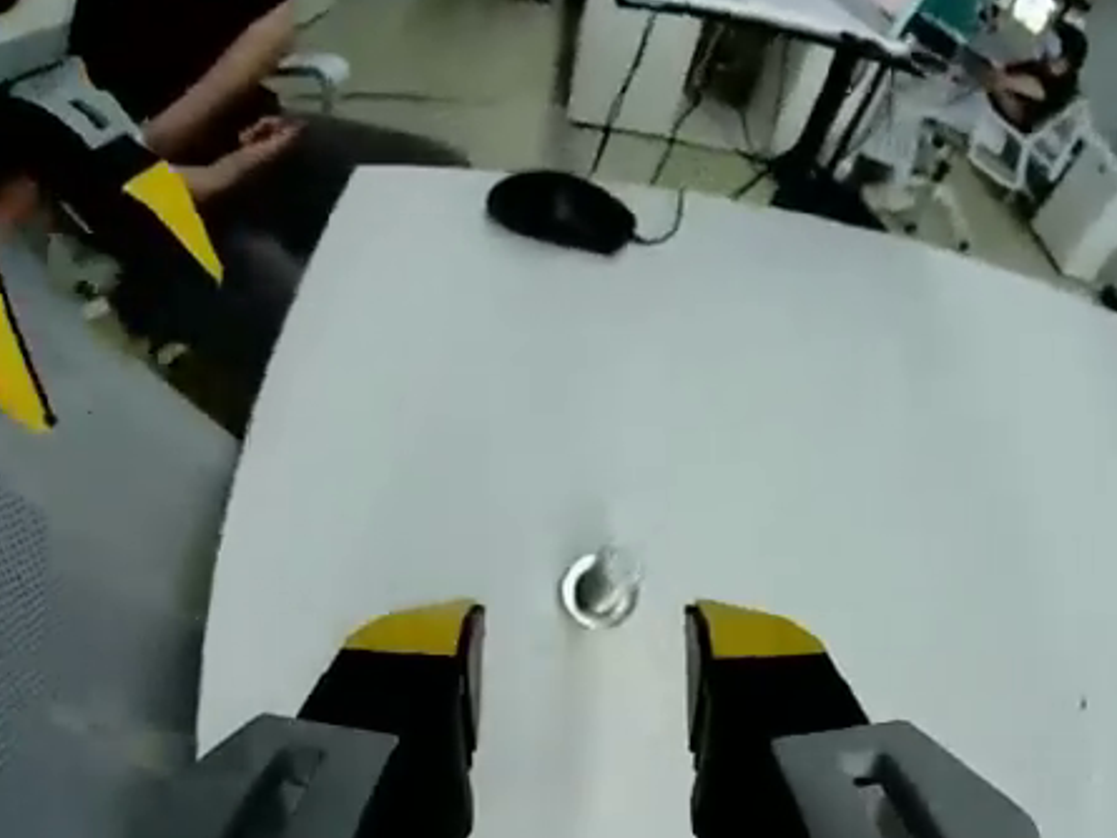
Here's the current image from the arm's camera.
**Question:** Whats the length of the black mouse
A: 11.2 centimetres
B: 5.8 centimetres
**Answer:** A

**Question:** Give me the depth of the black mouse.
A: 37.3 centimetres
B: 10.4 centimetres
C: 5.5 centimetres
D: 19.7 centimetres
**Answer:** A

